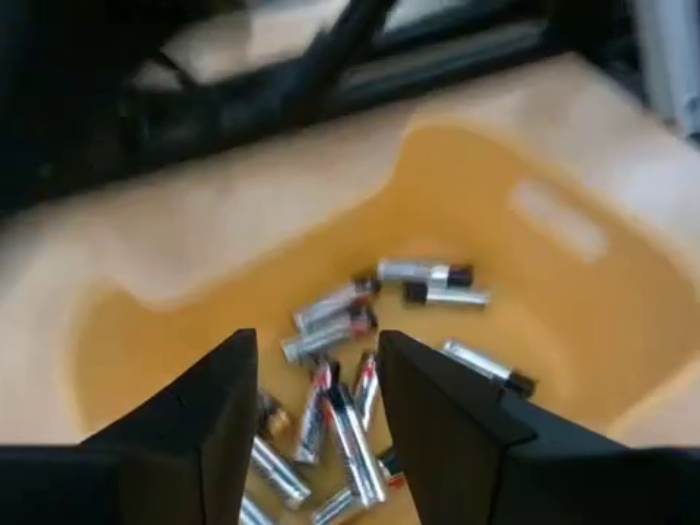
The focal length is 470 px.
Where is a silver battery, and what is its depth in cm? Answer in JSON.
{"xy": [365, 381], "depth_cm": 22.0}
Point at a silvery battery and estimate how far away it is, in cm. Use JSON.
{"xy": [356, 293], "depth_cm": 24.9}
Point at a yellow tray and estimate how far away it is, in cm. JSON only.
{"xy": [598, 320], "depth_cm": 22.3}
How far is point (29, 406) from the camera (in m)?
0.234
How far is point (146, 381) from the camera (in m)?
0.235
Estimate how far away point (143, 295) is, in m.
0.264
